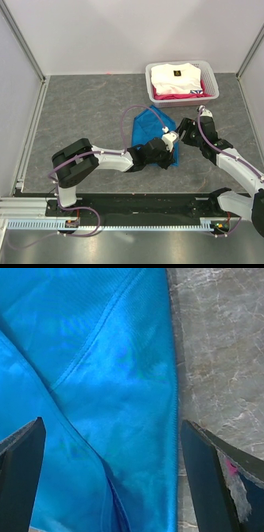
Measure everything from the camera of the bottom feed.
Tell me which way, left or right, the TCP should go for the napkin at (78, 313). I'm going with left.
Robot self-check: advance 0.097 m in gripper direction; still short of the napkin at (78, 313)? Yes
